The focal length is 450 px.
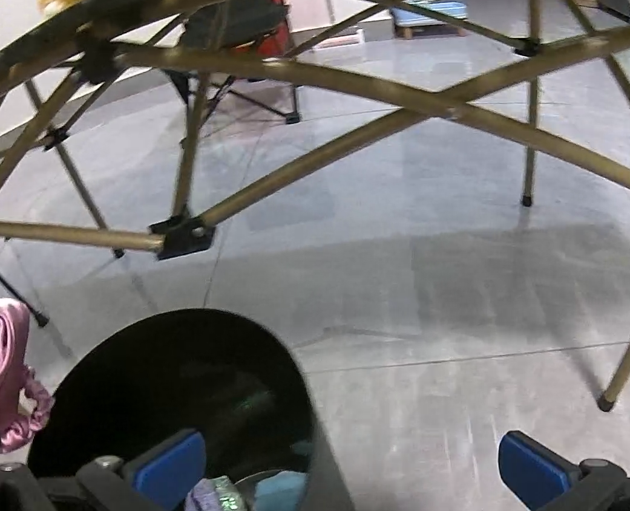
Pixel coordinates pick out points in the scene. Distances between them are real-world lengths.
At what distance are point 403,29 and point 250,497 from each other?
179.7cm

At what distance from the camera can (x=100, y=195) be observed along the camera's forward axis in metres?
1.167

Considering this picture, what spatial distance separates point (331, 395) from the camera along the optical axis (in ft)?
1.817

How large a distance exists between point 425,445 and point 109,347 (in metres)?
0.360

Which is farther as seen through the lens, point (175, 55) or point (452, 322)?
point (452, 322)

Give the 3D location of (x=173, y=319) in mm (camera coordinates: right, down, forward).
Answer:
(-106, 45, 324)

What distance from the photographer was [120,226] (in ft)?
3.285

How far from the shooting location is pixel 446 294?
640 millimetres

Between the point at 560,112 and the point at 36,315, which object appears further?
the point at 560,112

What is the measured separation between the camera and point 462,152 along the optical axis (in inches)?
36.63

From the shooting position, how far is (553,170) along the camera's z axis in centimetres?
83.3

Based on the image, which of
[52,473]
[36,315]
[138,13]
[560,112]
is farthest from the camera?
[560,112]

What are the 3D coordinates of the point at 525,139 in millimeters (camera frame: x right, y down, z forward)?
(124, -75, 246)

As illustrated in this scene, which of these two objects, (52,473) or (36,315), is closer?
(52,473)

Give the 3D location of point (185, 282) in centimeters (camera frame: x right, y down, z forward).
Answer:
(-23.2, 4.3, 78.5)

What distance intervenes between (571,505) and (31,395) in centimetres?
22.7

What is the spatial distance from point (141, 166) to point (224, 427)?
1.016 metres

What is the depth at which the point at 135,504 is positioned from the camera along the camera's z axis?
0.067 meters

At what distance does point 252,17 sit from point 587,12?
2198 mm

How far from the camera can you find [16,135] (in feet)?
6.562

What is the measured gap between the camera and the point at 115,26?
218 mm

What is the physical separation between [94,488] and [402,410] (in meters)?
0.491

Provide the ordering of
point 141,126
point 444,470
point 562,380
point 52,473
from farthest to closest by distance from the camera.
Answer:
1. point 141,126
2. point 562,380
3. point 444,470
4. point 52,473
